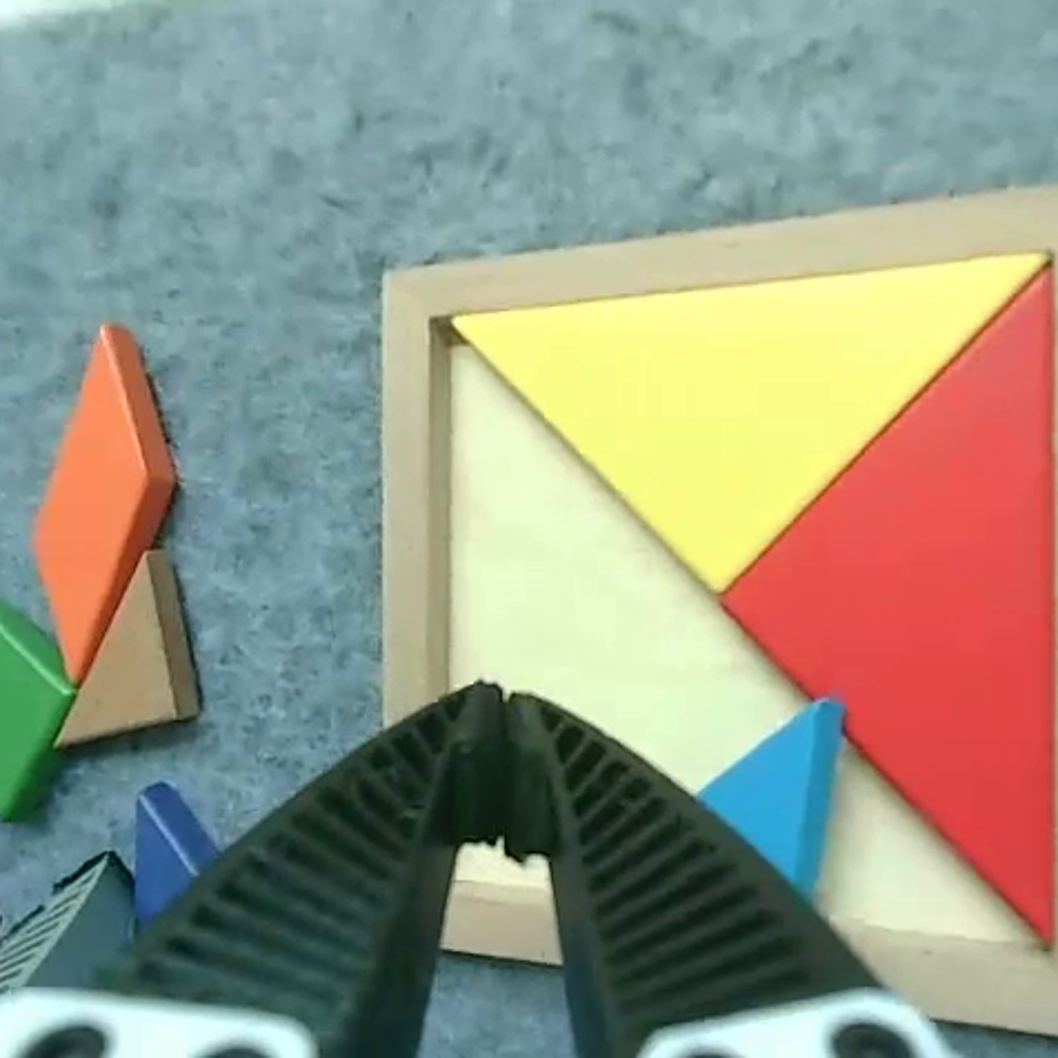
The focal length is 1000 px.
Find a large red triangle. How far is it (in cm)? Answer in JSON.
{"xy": [932, 592], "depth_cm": 15.1}
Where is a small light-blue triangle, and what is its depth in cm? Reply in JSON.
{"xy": [776, 790], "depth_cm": 15.5}
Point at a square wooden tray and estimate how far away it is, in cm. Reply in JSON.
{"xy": [416, 547], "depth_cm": 18.4}
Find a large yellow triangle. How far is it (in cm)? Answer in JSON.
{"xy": [745, 414], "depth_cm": 16.2}
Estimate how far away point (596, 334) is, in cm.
17.2
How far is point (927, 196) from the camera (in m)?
0.160
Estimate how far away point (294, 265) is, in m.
0.204
